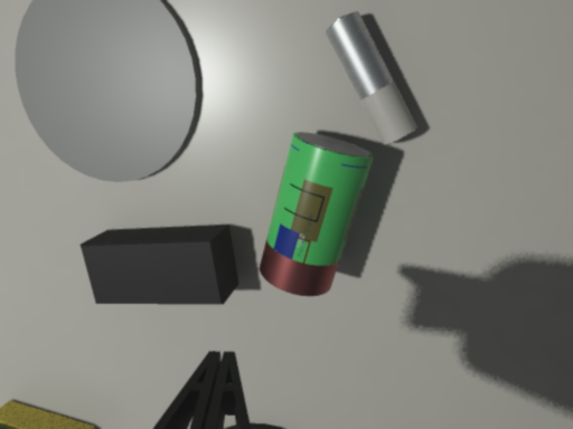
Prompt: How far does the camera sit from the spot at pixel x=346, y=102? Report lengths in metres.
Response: The spot at pixel x=346, y=102 sits about 0.179 metres away.

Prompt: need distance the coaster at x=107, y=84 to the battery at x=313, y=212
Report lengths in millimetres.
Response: Looks like 116 millimetres.

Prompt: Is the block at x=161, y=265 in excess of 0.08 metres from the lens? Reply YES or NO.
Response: YES

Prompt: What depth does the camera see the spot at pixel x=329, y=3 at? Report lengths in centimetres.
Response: It's roughly 17.0 centimetres from the lens.

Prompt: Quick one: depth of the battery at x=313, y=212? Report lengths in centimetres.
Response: About 16.2 centimetres from the camera.

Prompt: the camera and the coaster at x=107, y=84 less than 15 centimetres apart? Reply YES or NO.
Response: NO

